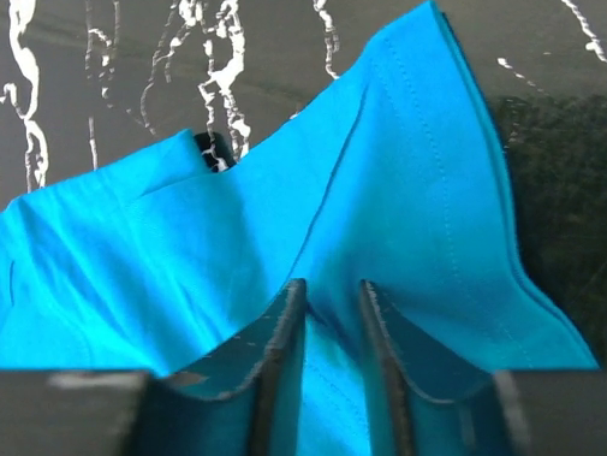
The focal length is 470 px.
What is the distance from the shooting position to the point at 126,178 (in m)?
0.204

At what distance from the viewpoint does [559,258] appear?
0.393 ft

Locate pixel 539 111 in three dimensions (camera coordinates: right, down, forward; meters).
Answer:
(0.062, -0.031, 0.120)

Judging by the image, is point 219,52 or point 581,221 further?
point 219,52

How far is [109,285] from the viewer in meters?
0.208

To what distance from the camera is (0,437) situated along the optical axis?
0.108 ft

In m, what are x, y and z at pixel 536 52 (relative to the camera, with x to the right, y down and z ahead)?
(0.061, -0.046, 0.119)

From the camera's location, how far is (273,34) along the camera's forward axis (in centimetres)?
16.4

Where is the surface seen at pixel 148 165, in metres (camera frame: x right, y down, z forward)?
(-0.063, -0.025, 0.196)

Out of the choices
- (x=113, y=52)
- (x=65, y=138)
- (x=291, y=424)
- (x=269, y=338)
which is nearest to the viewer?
(x=269, y=338)

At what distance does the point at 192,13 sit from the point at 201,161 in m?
0.057

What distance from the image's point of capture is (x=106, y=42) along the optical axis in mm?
213

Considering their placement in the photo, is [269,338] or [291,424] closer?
[269,338]

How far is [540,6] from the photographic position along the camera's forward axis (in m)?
0.117

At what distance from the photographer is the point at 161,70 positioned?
0.642 feet

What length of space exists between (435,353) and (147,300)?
14.3 centimetres

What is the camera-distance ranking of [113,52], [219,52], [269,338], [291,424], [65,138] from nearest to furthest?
[269,338] < [291,424] < [219,52] < [113,52] < [65,138]

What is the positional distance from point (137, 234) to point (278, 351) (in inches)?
4.91

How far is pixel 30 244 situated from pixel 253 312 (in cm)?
13.1

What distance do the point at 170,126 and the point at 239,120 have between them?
1.46 inches

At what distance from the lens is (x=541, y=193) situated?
12.1cm

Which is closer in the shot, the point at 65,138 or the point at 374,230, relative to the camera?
the point at 374,230
